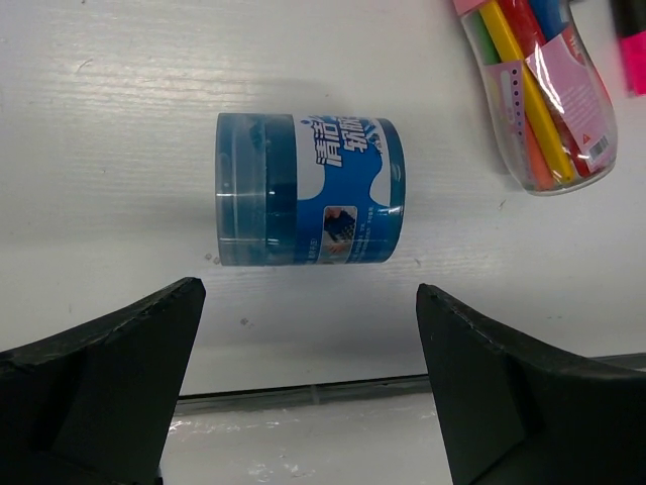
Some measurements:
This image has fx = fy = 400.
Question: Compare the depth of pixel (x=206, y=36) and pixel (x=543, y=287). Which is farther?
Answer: pixel (x=543, y=287)

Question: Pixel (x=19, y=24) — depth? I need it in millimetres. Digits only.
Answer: 166

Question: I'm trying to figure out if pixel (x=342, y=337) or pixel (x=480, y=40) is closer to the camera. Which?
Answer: pixel (x=480, y=40)

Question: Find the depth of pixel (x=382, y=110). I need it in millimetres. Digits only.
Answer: 201

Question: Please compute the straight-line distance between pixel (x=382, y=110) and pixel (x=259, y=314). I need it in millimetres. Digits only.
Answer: 127

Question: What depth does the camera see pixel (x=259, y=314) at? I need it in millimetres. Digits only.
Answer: 222

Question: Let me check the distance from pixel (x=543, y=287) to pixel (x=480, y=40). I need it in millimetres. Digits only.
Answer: 154

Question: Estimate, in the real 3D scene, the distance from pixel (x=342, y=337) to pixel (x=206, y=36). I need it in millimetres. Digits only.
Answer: 173

